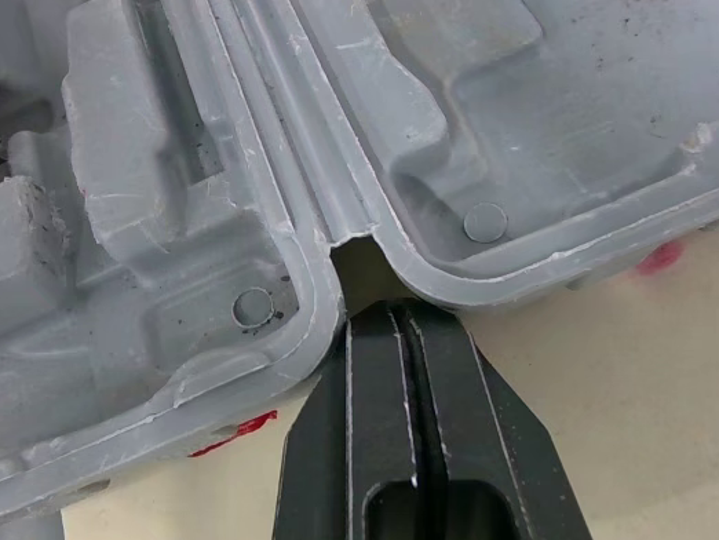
(1) Tell me if the point at <466, 404> is farther away than the point at <130, 92>.
Solution: No.
(2) farther from camera: the point at <674, 458> than the point at <426, 336>?
Solution: Yes.
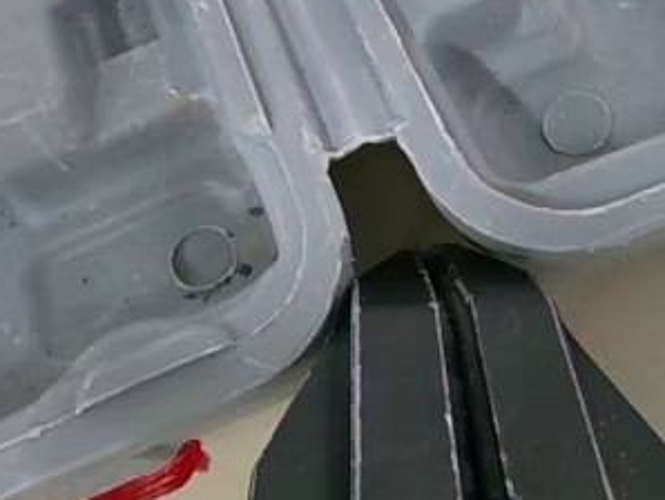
(3) Tell me if the point at <188, 387> is farther away than the point at <166, 170>.
Solution: No.
(4) farther from camera: the point at <130, 195> than the point at <324, 210>?
Solution: Yes.
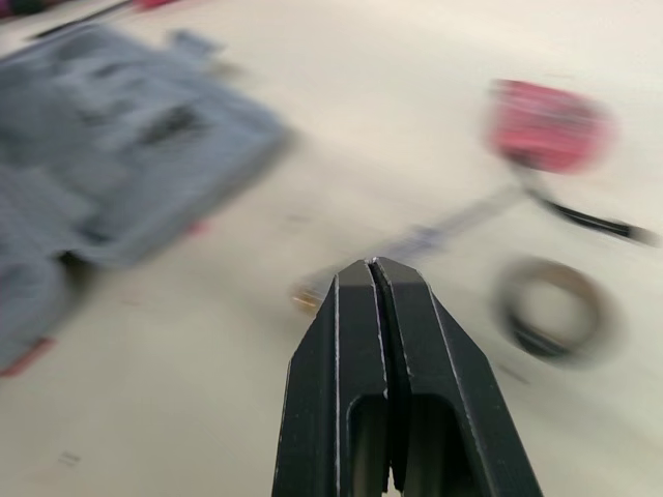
(5) Tell me if the point at <529, 314> is farther away than the point at <197, 182>.
Solution: No.
(6) farther from camera: the point at <75, 90> than the point at <54, 300>?
Solution: Yes.
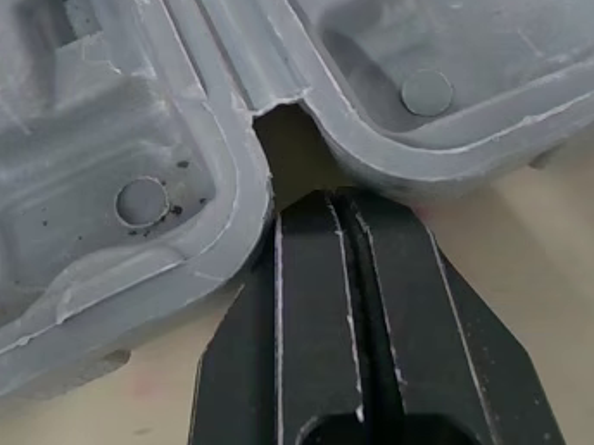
(7) Tell me if the point at <163, 287> is farther away than the point at <154, 221>.
Solution: No.
(8) farther from camera: the point at <66, 18> than the point at <315, 319>?
Solution: Yes.
